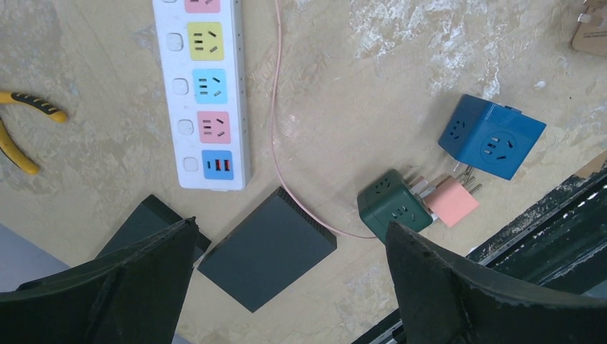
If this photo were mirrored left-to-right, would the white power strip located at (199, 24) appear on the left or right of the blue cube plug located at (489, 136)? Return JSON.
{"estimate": "right"}

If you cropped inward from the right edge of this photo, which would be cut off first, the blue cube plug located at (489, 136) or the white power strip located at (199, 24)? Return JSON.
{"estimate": "the blue cube plug"}

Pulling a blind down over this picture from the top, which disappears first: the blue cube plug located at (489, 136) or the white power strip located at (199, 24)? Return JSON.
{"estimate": "the white power strip"}

